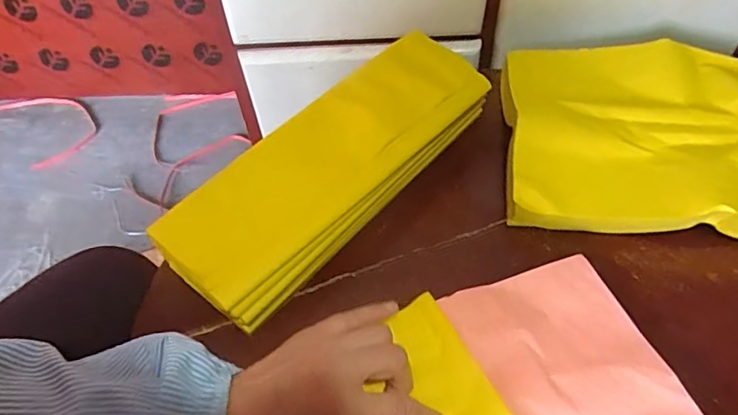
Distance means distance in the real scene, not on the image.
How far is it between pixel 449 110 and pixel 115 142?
108.2 centimetres

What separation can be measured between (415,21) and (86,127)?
113.5 centimetres

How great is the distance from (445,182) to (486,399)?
264 millimetres

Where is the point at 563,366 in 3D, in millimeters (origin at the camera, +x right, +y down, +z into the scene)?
(150, 122, 397)

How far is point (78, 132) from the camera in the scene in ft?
4.657

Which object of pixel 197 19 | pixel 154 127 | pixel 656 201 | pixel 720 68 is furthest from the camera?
pixel 154 127

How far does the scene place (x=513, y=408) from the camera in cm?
37.9

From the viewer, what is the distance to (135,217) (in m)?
1.190

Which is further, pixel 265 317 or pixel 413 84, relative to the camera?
pixel 413 84

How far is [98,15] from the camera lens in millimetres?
1256

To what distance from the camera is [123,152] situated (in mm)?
1319

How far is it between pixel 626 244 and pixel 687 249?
0.178ft

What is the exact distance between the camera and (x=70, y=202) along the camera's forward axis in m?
1.232

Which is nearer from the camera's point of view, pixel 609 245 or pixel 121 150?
pixel 609 245

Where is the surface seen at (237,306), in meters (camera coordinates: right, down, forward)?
(-0.102, 0.076, 0.401)

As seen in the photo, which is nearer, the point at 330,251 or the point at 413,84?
the point at 330,251

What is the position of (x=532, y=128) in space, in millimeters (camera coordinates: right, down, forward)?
(168, -81, 529)

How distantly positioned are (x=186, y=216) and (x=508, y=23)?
490 millimetres

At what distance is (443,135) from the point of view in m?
0.539

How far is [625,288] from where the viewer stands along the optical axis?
18.42 inches

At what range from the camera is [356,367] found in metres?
0.346

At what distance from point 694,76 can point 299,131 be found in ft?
1.470

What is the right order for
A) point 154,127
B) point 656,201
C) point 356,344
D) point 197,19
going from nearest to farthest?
point 356,344 → point 656,201 → point 197,19 → point 154,127
